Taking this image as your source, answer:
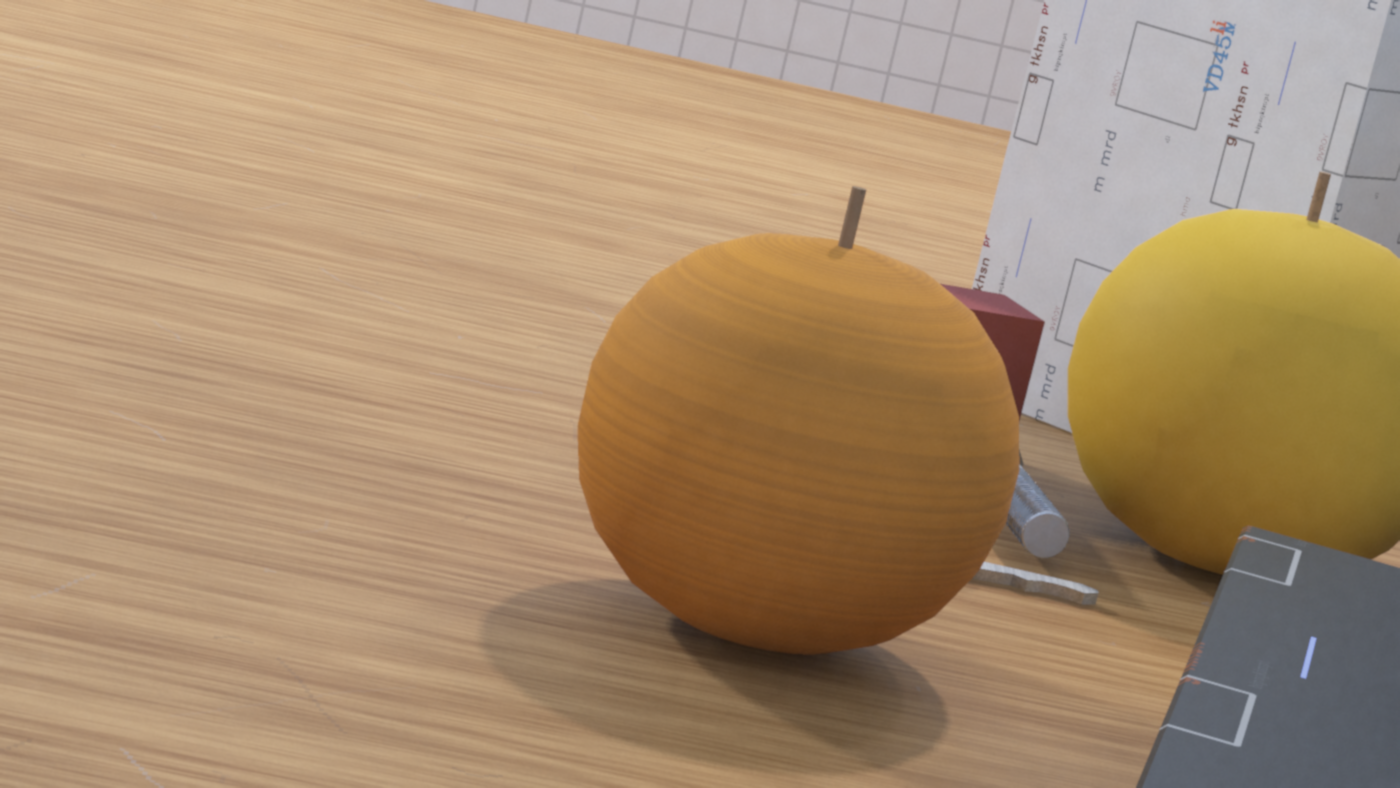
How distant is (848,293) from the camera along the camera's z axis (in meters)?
0.514

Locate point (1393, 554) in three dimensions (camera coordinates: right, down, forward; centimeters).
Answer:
(15.7, 3.6, 72.1)

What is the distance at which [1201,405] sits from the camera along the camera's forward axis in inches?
24.73

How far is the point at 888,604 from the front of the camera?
517 mm

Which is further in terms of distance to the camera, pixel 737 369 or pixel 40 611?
pixel 737 369

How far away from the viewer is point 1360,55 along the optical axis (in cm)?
71.5

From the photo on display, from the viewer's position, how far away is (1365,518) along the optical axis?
2.085 ft

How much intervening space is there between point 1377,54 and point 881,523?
10.17 inches

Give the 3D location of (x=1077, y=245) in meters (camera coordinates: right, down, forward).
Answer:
(0.091, -0.036, 0.765)

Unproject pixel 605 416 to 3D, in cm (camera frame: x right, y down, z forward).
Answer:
(-1.5, 0.4, 52.1)

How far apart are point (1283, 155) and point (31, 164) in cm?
31.0

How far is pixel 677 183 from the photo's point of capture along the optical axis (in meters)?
1.008

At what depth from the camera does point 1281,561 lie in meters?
0.500

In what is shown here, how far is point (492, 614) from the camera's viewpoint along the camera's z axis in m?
0.523

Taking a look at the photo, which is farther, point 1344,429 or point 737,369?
point 1344,429

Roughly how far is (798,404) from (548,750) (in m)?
0.073

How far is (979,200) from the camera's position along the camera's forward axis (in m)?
1.126

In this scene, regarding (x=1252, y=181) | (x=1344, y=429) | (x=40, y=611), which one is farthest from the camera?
(x=1252, y=181)

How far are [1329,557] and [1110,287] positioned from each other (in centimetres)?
15.3

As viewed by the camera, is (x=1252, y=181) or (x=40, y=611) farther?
(x=1252, y=181)

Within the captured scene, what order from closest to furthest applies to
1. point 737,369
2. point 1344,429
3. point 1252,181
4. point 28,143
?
point 737,369, point 1344,429, point 1252,181, point 28,143

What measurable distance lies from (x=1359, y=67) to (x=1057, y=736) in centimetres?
24.4

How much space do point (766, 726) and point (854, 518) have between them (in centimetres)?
3.6
